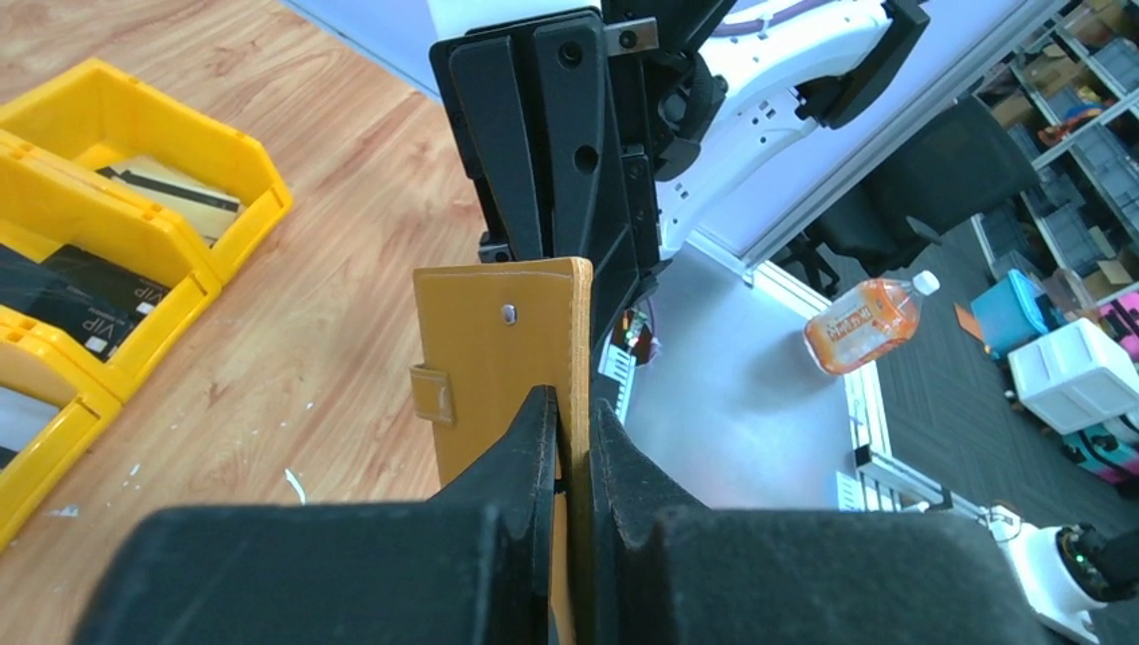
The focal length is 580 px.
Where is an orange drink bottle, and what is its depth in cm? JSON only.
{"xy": [865, 316], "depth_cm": 83.9}
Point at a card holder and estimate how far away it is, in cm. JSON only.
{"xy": [498, 350], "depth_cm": 18.2}
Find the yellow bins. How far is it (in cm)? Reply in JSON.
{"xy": [196, 266], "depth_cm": 45.4}
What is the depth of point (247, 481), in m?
0.438
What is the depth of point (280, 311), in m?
0.524
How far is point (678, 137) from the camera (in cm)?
32.4
